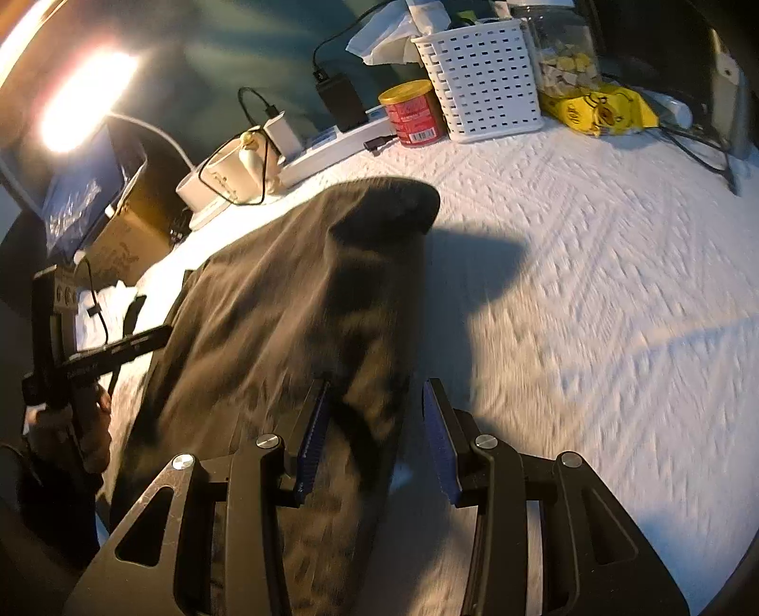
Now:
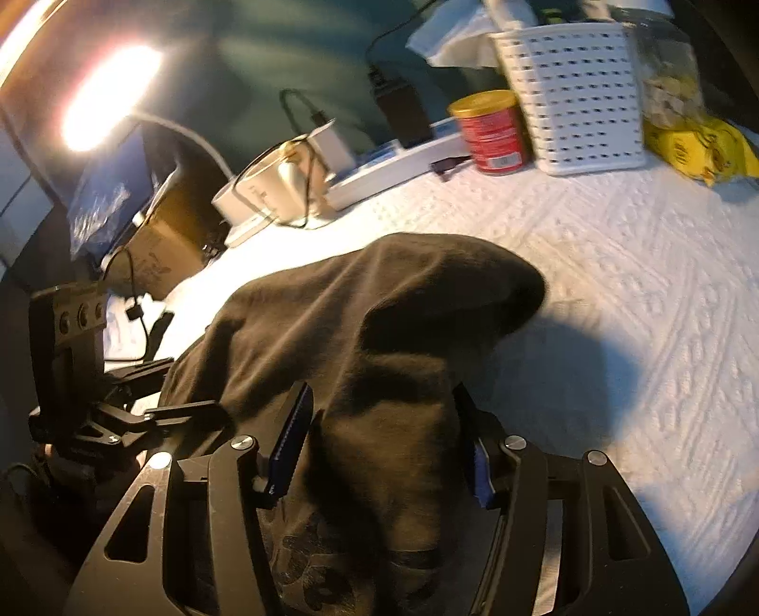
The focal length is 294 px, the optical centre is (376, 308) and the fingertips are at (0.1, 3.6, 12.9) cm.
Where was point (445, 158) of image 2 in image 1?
[376, 137]
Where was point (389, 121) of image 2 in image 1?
[330, 110]
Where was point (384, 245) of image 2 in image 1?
[329, 192]
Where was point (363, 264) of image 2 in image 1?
[313, 205]
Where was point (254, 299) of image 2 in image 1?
[232, 256]
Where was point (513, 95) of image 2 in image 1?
[429, 83]
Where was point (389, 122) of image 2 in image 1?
[330, 112]
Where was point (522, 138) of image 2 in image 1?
[438, 116]
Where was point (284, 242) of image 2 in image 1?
[245, 217]
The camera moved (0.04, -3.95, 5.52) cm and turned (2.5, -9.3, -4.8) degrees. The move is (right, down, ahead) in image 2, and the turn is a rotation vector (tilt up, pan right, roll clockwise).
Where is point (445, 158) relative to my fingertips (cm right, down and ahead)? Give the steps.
Match in image 1: (376, 137)
Lens distortion: too large to triangulate
Depth by eye ~ 24.6 cm
Right of the camera ~ 6.5 cm
Down from the camera ~ -14.1 cm
Offset = (right, down, depth) - fingertips = (6.5, -14.1, 24.6) - (0.1, 3.6, 12.9) = (6.4, -17.7, 11.7) cm
Would closing now pinch that exact spot? no
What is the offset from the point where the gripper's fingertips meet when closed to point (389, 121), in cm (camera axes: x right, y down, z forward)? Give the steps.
Match in image 1: (330, 110)
Lens distortion: too large to triangulate
Depth by eye ~ 23.3 cm
Right of the camera ~ 1.2 cm
Down from the camera ~ -17.4 cm
Offset = (right, down, depth) - fingertips = (1.2, -17.4, 23.3) - (0.1, 3.6, 12.9) = (1.1, -21.0, 10.4) cm
Would closing now pinch that exact spot? no
